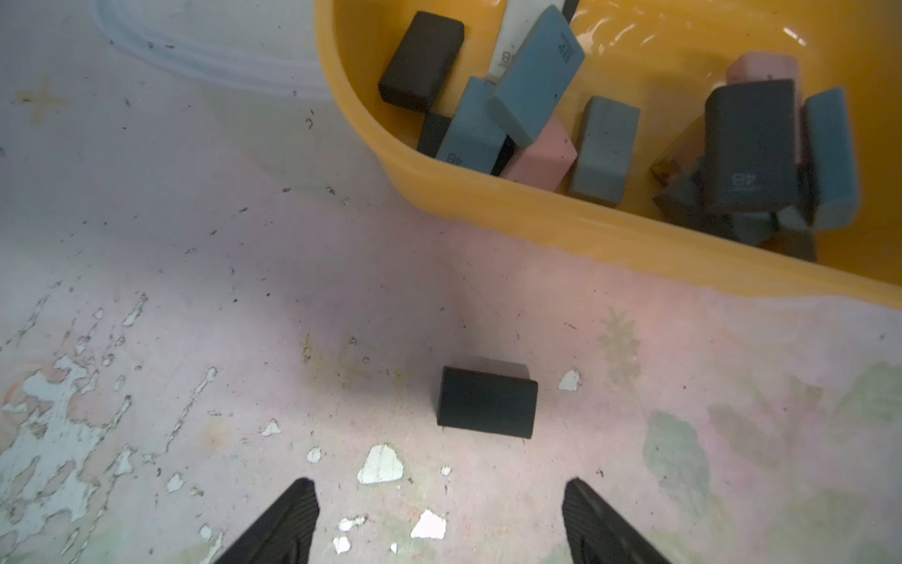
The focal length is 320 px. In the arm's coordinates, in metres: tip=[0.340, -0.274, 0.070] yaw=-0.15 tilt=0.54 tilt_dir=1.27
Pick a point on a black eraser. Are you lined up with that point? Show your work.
Black eraser: pixel (485, 410)
Going straight down, the gripper lands at: (433, 421)
Offset right in the picture ≈ 0.023 m
Offset up in the picture ≈ 0.006 m
Picture right, in the arm's axes = (cos(yaw), sin(yaw)) = (cos(-0.15), sin(-0.15)) = (0.989, -0.149)
Picture up, in the arm's axes = (-sin(yaw), cos(yaw)) = (0.149, 0.989)
Move = offset right · picture right + offset up · picture up = 0.023 · (0.989, -0.149) + 0.006 · (0.149, 0.989) = (0.024, 0.003) m
New position = tip + move = (0.340, -0.274) + (0.024, 0.003) = (0.364, -0.271) m
Length of the move = √(0.024² + 0.003²) = 0.024 m
Lined up (within 0.02 m)? 0.024 ≥ 0.02, so no
